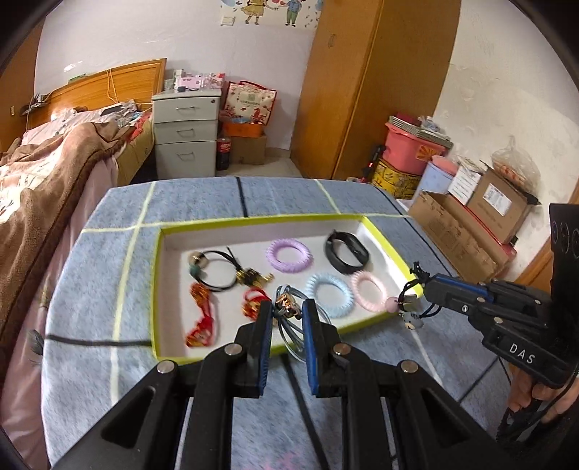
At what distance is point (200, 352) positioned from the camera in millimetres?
165

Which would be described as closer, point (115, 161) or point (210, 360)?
point (210, 360)

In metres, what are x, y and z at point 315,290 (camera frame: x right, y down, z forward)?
(0.032, 0.044, 0.235)

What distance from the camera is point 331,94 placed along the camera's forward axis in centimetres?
100.2

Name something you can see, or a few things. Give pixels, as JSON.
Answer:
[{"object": "pink coil tie", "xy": [369, 291]}, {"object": "blue coil tie", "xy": [331, 294]}, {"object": "looped grey cord bracelet", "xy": [295, 334]}, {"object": "table", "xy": [91, 289]}, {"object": "lilac coil tie", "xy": [288, 255]}, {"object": "black band", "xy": [346, 252]}]

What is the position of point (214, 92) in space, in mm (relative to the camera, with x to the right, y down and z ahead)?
(-395, -864, 957)

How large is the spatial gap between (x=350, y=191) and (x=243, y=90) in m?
1.30

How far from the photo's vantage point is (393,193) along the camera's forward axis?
1.03m

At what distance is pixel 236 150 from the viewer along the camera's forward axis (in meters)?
1.45

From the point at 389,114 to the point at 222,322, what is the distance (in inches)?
46.83

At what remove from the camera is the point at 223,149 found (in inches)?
52.36

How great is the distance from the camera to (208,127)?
1076 mm

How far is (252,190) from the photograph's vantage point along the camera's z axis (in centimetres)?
35.9

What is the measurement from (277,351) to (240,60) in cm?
176.5

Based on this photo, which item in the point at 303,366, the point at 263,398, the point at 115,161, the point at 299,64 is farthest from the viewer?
the point at 299,64

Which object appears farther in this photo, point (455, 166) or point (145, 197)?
point (455, 166)

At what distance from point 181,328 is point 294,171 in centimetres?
159.0

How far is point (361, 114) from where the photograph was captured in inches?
35.12
